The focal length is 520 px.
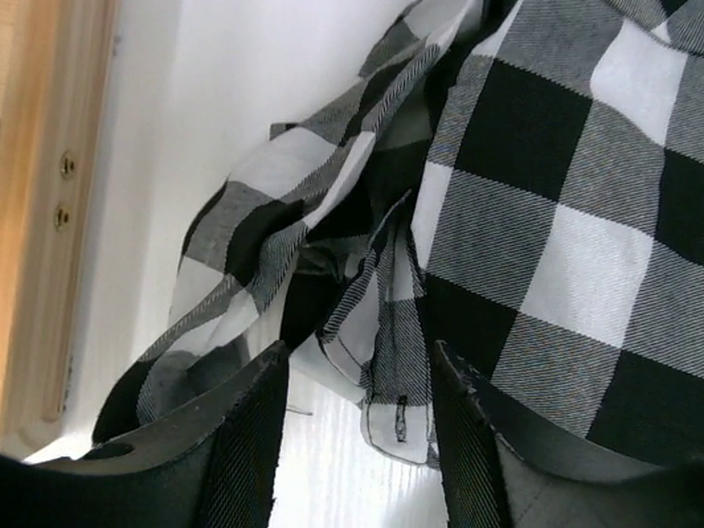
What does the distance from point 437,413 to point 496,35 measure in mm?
122

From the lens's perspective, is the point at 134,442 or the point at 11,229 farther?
the point at 11,229

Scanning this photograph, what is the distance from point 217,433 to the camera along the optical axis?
8.3 centimetres

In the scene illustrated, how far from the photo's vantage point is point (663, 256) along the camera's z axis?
168mm

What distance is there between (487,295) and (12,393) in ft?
0.62

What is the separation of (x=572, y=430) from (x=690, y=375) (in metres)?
0.04

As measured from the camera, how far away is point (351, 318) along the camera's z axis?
0.653 ft

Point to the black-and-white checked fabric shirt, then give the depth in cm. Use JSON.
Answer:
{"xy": [582, 224], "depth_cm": 16.7}

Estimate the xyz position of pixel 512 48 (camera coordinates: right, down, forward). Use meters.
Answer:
(0.053, -0.071, 0.169)

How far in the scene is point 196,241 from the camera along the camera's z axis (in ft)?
0.69

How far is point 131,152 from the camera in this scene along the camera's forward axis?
0.26m

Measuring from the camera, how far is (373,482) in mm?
259

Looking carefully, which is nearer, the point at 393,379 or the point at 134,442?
the point at 134,442

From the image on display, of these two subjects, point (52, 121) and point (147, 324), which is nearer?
point (52, 121)

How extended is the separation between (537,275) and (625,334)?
3.4 cm

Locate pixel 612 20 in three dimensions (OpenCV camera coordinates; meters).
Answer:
(0.091, -0.086, 0.180)

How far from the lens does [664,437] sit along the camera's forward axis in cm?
16.0

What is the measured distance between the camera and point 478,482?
8.7 centimetres
